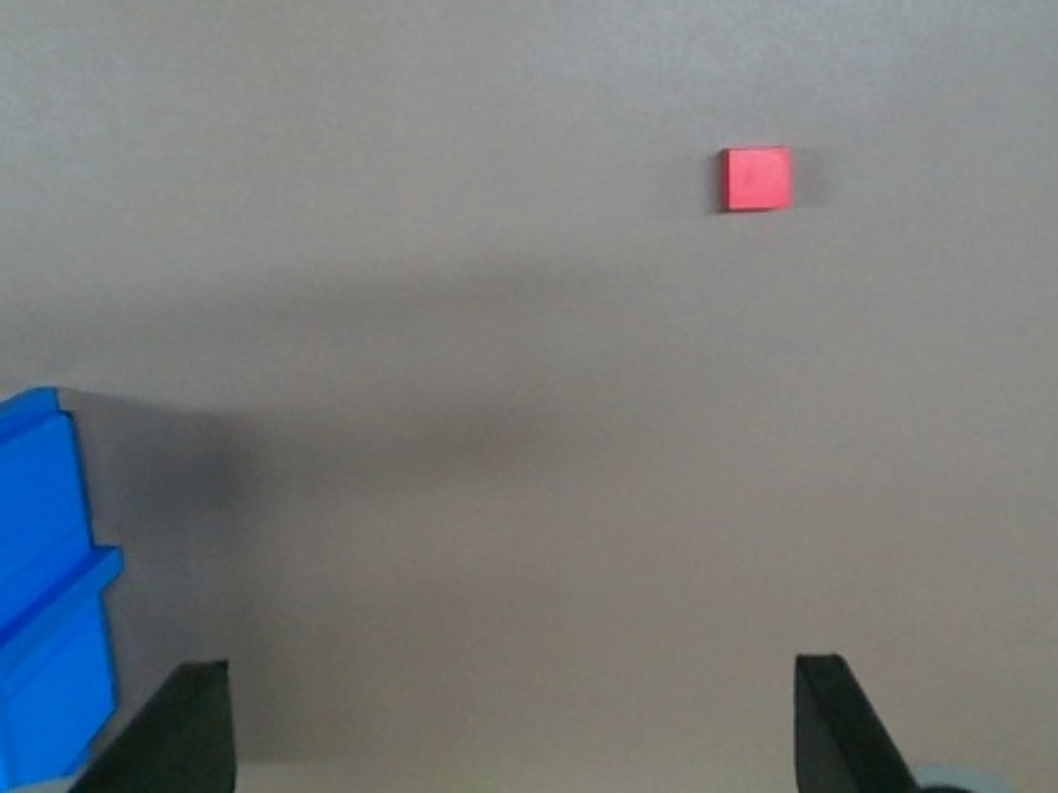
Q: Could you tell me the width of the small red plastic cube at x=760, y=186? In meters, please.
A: About 0.040 m
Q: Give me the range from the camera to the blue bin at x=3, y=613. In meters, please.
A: About 0.545 m
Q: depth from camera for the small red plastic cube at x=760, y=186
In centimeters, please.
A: About 55.6 cm
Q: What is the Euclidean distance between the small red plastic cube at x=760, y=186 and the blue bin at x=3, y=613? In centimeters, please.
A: About 50.1 cm
